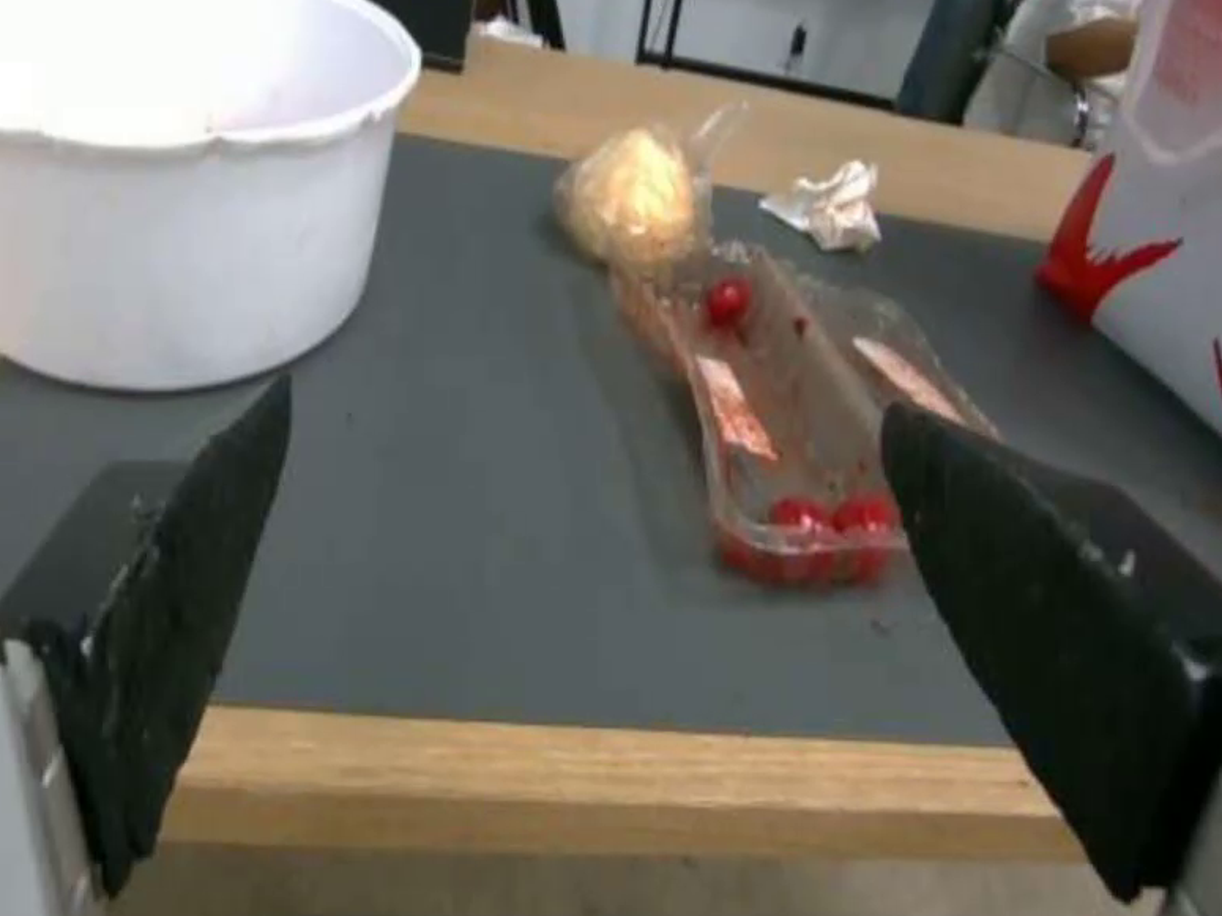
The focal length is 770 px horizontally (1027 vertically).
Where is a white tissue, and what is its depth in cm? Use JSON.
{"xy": [833, 212], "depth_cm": 53.7}
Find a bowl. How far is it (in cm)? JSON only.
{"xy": [133, 219], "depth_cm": 27.0}
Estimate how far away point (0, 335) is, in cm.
30.5
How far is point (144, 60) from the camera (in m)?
0.418
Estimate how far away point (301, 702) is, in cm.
23.7
